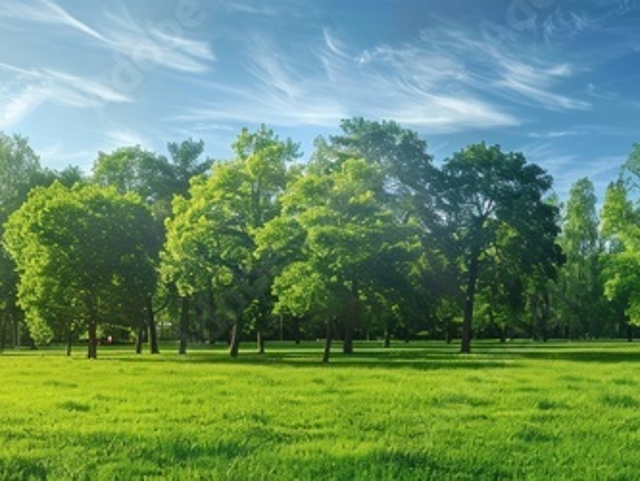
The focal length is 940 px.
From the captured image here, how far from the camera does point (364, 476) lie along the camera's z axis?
8.71 metres

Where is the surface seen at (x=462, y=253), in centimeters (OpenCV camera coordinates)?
(817, 71, 5299)

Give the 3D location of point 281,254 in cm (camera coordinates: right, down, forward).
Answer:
(-154, 60, 3952)

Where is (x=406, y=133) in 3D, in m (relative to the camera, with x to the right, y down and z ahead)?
(4.93, -5.99, 52.46)

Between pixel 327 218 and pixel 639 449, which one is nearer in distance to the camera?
pixel 639 449

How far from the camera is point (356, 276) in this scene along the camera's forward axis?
120 ft

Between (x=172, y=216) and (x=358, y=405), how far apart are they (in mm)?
40712

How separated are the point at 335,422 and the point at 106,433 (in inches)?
120

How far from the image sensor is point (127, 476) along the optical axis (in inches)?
352

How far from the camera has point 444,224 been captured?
5251 cm

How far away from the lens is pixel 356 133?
51.5 meters

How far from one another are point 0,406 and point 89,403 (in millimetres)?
1360

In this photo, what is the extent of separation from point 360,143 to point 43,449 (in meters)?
41.9

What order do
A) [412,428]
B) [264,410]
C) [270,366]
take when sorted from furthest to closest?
[270,366] > [264,410] > [412,428]

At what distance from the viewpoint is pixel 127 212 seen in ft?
147

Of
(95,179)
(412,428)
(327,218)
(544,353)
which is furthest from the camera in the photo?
(95,179)

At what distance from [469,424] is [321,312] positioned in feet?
79.6

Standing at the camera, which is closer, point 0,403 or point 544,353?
point 0,403

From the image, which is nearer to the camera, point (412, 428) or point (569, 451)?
point (569, 451)

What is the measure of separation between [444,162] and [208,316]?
1590 centimetres

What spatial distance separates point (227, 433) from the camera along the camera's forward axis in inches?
460

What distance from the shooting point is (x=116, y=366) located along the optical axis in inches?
1230

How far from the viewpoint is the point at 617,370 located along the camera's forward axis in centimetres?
2596
